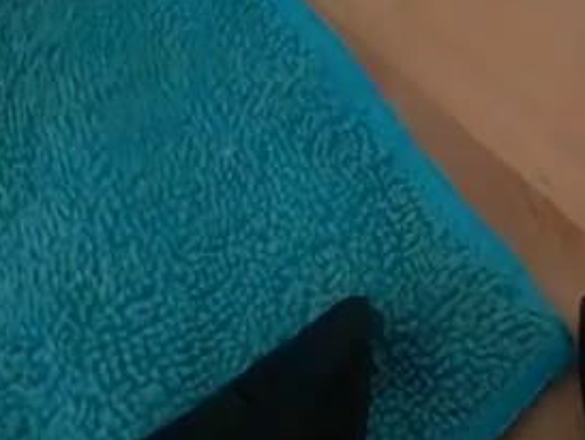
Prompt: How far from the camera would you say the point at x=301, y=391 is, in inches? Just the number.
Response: 2.9

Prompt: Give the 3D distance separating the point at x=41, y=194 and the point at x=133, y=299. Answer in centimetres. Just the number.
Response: 2.7

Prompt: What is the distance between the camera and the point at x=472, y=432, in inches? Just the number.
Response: 3.7

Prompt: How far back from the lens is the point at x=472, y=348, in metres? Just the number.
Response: 0.098

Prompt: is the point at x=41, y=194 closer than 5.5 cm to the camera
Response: No

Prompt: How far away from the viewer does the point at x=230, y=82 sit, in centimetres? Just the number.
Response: 12.7

